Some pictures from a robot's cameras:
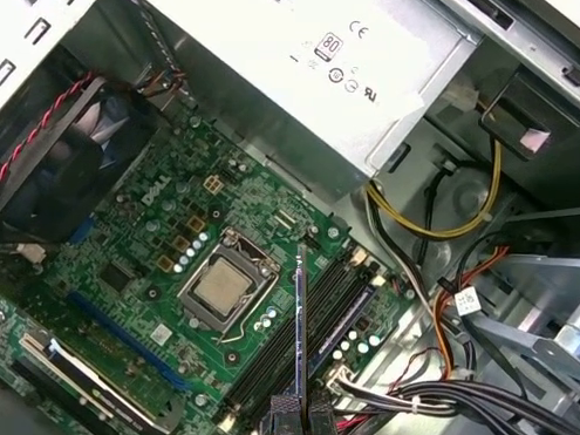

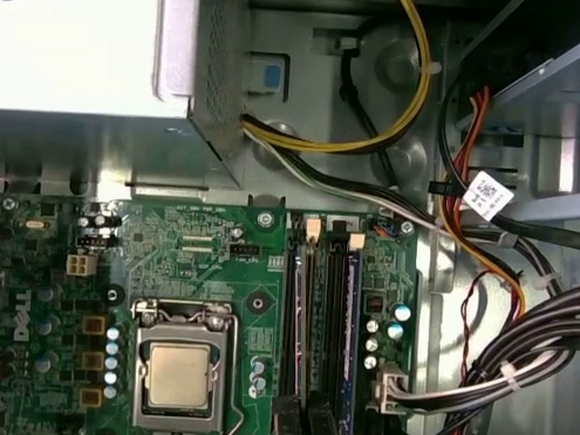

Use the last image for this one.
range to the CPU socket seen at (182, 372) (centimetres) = 22.8
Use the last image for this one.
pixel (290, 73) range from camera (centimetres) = 25.2
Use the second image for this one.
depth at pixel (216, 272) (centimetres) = 23.6
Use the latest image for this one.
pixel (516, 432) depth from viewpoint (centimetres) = 25.5
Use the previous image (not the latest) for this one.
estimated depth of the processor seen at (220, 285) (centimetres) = 33.4
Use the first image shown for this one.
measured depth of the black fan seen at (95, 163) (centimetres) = 25.4
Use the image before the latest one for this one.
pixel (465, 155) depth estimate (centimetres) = 36.4
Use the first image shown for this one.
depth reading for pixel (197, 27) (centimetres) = 20.6
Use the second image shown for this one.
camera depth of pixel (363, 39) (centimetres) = 25.4
